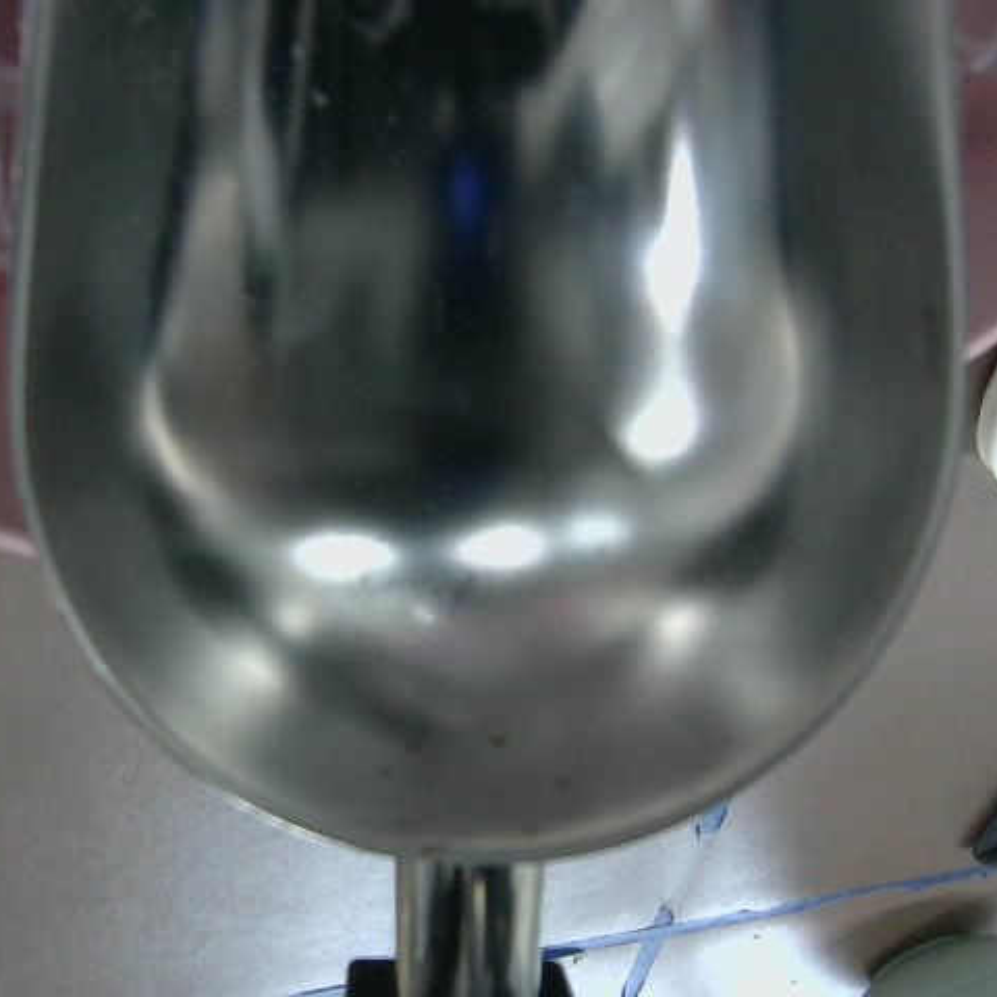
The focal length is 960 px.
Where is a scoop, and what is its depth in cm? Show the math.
Position in the image: (489, 354)
Endpoints: (28, 498), (941, 498)
Apparent size = 941 − 28 = 913 px
Physical size ≈ 10.2 cm
Depth = focal length × physical size / apparent size = 960 × 10.2 / 913 = 10.7 cm
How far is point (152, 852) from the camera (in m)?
0.307
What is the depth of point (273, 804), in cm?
10.3
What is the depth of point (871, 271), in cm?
10.5
